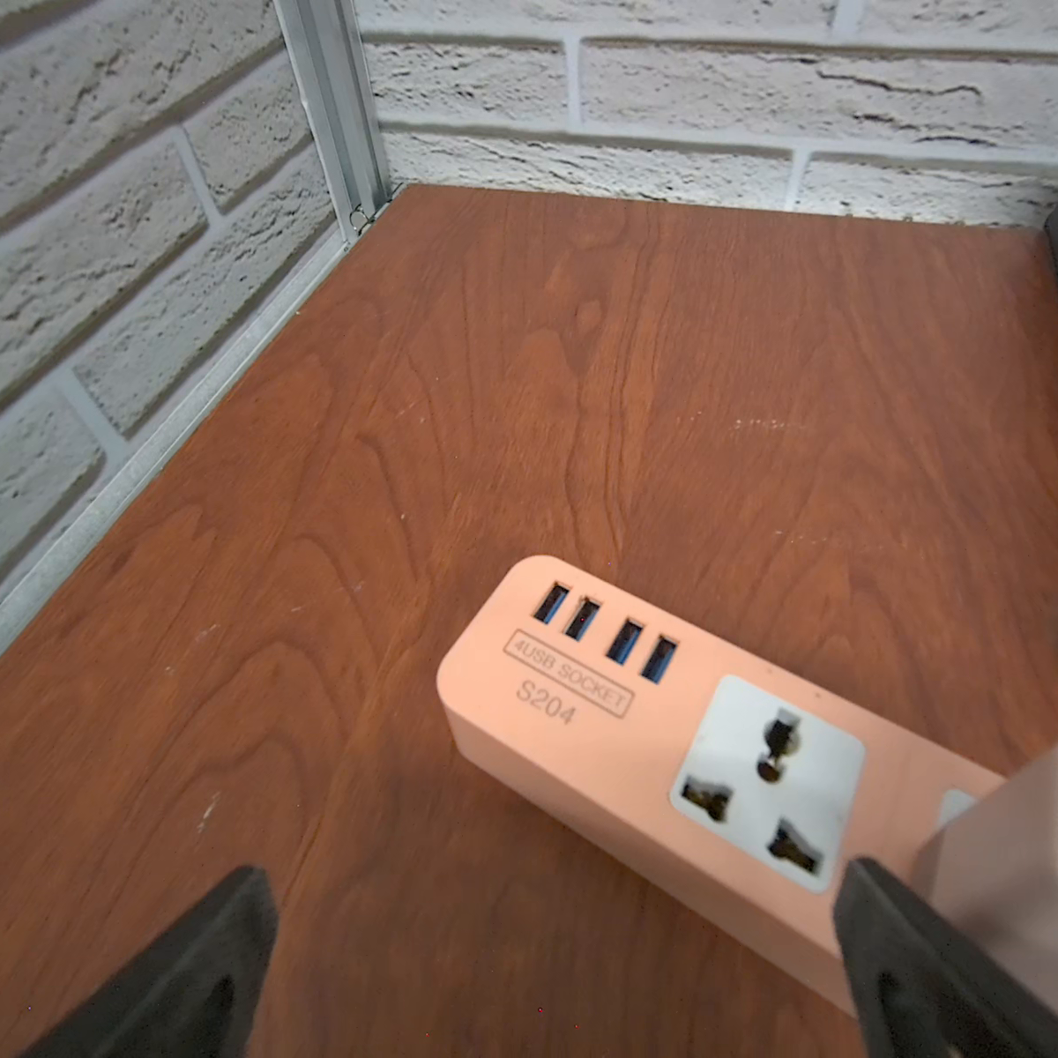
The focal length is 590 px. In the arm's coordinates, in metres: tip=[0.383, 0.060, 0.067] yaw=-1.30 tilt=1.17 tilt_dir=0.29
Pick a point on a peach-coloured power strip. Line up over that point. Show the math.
Peach-coloured power strip: pixel (724, 773)
Going straight down, the gripper lands at: (569, 945)
Error right in the image: about 0.034 m
Error up in the image: about 0.025 m
Image right, in the arm's axes = (cos(yaw), sin(yaw)) = (cos(-1.30), sin(-1.30)) = (0.267, -0.964)
Image up, in the arm's axes = (-sin(yaw), cos(yaw)) = (0.964, 0.267)
Move = error right * image right + error up * image up = 0.034 * (0.267, -0.964) + 0.025 * (0.964, 0.267) = (0.033, -0.026) m
New position = tip + move = (0.383, 0.060) + (0.033, -0.026) = (0.416, 0.034) m
Distance to move = sqrt(0.033^2 + (-0.026)^2) = 0.042 m
Lined up already (within 0.02 m)? 0.042 >= 0.02, so no
